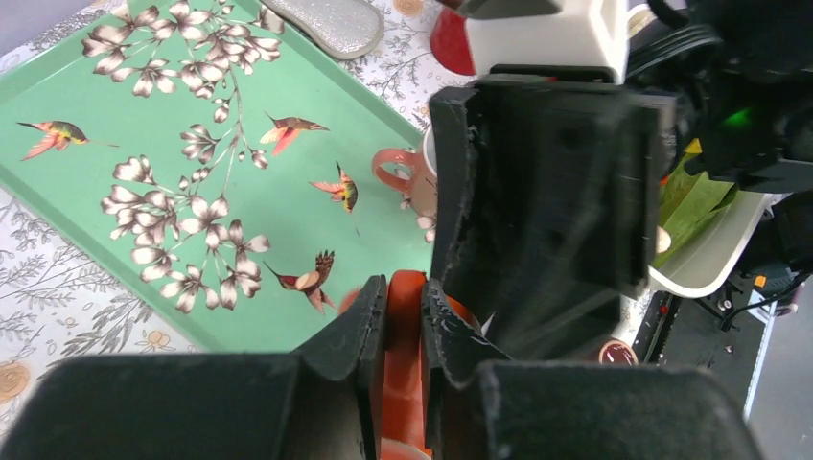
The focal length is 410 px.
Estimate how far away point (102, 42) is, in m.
0.421
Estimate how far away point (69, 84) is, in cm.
40.0
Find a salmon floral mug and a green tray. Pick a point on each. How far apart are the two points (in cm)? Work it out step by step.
Salmon floral mug: pixel (413, 182), depth ≈ 40.0 cm
Green tray: pixel (133, 196), depth ≈ 38.2 cm
Offset across the image ≈ 26.3 cm
Depth offset = 40.0 − 38.2 = 1.8 cm
Distance = √(offset across the image² + depth offset²) = √(26.3² + 1.8²) = 26.4 cm
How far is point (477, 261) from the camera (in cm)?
17.0
